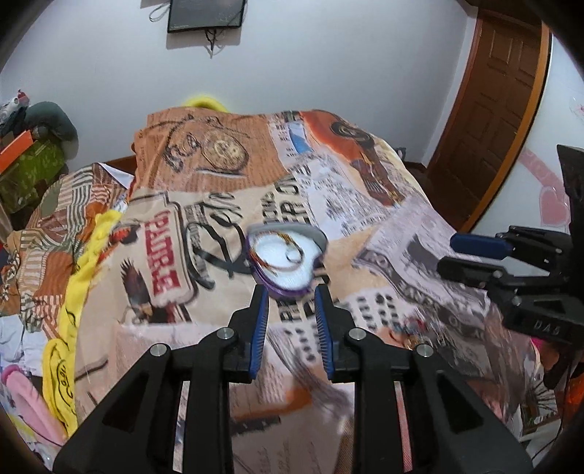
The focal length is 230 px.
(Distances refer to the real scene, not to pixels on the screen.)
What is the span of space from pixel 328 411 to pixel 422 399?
0.130 metres

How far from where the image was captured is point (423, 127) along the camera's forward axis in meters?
1.667

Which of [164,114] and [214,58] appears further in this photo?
[214,58]

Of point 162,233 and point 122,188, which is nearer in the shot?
point 162,233

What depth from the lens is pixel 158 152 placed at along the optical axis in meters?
0.409

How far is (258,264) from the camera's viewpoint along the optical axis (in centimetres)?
24.2

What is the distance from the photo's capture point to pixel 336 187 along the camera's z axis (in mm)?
411

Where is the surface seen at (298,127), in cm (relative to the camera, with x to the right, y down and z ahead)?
(2.2, -36.6, 70.4)

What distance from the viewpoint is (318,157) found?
0.499 m

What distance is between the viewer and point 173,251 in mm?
252

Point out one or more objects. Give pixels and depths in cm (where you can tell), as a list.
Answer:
- brown wooden door [489, 109]
- box [287, 257]: 26.7 cm
- printed newspaper-and-pocket-watch patterned blanket [218, 182]: 46.2 cm

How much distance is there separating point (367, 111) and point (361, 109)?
56 millimetres

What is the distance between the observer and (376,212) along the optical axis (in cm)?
34.0

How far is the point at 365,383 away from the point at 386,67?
70.99 inches

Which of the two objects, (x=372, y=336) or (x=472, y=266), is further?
(x=472, y=266)

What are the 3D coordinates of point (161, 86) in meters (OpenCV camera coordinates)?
(-0.744, -0.841, 0.901)

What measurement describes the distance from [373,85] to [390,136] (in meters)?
0.521

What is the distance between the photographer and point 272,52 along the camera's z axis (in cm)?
97.3
